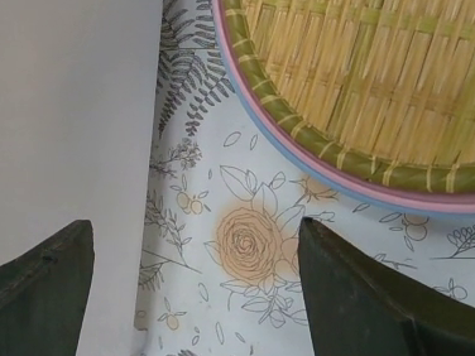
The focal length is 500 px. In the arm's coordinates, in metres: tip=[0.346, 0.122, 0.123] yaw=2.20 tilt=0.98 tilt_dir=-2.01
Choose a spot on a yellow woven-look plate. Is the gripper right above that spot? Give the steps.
Yellow woven-look plate: at (414, 3)
Where the gripper would land: (332, 197)
Offset right in the image: about 0.042 m
Offset up in the image: about 0.081 m
Image right, in the arm's axes = (cos(yaw), sin(yaw)) = (cos(2.20), sin(2.20)) = (-0.589, 0.808)
Image up, in the arm's axes = (-sin(yaw), cos(yaw)) = (-0.808, -0.589)
Move = offset right * image right + offset up * image up = 0.042 * (-0.589, 0.808) + 0.081 * (-0.808, -0.589) = (-0.090, -0.014) m
Target = tip + move = (0.346, 0.122) + (-0.090, -0.014) = (0.256, 0.108) m
Distance to move = sqrt((-0.090)^2 + (-0.014)^2) = 0.091 m
Lined up (within 0.02 m)? 0.091 >= 0.02, so no
